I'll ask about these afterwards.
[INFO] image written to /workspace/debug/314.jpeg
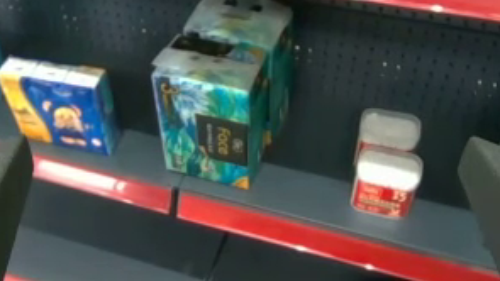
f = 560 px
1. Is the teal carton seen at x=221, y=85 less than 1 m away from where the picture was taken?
yep
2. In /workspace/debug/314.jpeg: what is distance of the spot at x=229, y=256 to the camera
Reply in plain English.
I'd say 1.102 m.
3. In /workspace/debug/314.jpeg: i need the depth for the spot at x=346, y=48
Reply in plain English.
The camera is 0.876 m from the spot at x=346, y=48.
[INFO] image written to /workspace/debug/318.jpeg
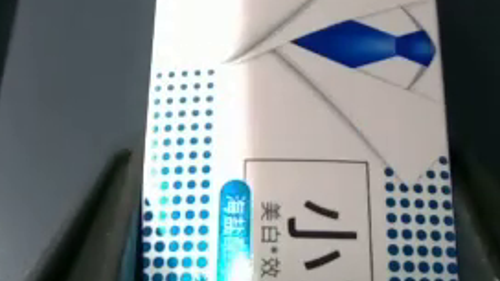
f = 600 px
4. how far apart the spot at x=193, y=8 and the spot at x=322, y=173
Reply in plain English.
The distance is about 0.041 m.
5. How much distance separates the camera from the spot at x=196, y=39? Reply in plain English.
Close to 0.120 m.
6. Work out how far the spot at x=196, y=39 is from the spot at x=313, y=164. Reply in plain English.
It comes to 0.034 m.
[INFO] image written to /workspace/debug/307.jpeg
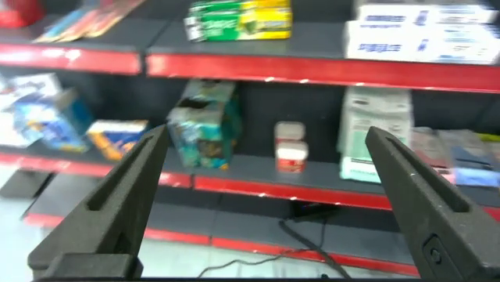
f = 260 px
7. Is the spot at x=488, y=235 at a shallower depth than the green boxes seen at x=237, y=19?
yep
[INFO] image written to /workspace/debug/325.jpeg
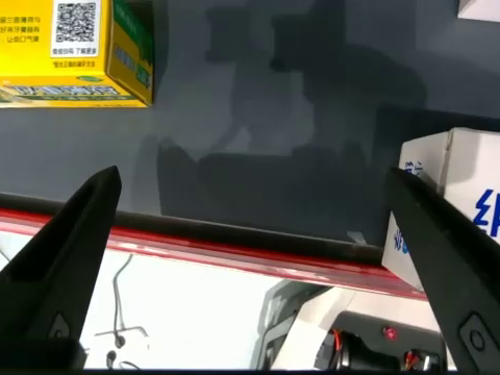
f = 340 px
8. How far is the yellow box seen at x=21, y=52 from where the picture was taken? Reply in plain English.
0.122 m, roughly.
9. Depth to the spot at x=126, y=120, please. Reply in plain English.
Approximately 0.167 m.
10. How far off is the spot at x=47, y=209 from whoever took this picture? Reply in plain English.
0.174 m from the camera.
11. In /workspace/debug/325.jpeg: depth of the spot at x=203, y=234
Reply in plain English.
0.170 m.
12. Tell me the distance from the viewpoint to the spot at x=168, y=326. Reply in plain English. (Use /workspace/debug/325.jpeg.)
The depth is 1.129 m.
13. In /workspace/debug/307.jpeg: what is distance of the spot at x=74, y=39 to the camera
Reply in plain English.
It's 0.495 m away.
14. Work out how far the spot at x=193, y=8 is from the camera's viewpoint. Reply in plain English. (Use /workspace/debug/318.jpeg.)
The depth is 0.121 m.
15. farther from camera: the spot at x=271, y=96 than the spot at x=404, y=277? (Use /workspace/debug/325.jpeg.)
yep
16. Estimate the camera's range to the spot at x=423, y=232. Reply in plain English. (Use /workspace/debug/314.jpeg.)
The camera is 0.765 m from the spot at x=423, y=232.
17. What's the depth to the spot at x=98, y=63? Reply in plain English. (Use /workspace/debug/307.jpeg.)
0.492 m, roughly.
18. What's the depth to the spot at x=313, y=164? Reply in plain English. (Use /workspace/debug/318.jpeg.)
Depth: 0.113 m.
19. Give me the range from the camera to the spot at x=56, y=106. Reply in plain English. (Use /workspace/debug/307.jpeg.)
I'd say 0.692 m.
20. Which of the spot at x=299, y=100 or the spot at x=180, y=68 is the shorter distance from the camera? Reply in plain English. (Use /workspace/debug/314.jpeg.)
The spot at x=180, y=68 is closest.
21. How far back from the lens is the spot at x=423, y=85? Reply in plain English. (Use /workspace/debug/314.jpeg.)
Close to 0.879 m.
